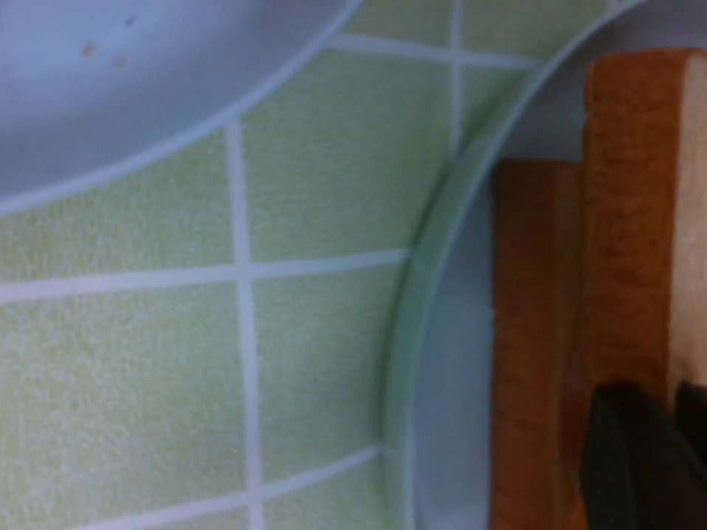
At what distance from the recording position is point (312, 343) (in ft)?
0.405

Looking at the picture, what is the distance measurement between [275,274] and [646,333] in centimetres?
6.4

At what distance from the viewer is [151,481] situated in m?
0.110

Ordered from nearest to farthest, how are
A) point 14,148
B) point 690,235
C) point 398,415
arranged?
1. point 14,148
2. point 690,235
3. point 398,415

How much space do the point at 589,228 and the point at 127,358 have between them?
7.9cm

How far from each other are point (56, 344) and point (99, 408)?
1.2cm

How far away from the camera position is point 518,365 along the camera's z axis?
0.139m

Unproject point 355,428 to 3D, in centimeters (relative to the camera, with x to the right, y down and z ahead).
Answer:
(0.0, 3.2, 13.0)

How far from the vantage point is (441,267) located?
0.400 ft

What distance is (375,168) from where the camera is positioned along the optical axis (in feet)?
0.416

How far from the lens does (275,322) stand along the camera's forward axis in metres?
0.119

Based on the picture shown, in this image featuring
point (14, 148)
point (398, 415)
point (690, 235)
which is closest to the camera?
point (14, 148)

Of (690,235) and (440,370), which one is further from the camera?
(440,370)

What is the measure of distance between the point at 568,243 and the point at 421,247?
0.094 feet

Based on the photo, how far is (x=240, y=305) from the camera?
0.379ft

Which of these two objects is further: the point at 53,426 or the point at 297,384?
the point at 297,384

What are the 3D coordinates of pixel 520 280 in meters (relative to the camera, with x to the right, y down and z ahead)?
(0.035, 0.003, 0.137)

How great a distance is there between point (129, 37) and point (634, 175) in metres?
0.080

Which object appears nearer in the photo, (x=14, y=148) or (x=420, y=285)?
(x=14, y=148)

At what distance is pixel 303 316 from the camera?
0.122 m

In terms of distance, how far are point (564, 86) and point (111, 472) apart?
0.384ft

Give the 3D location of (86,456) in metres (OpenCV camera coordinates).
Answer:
(-0.041, 0.029, 0.105)

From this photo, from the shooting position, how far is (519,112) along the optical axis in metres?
0.129
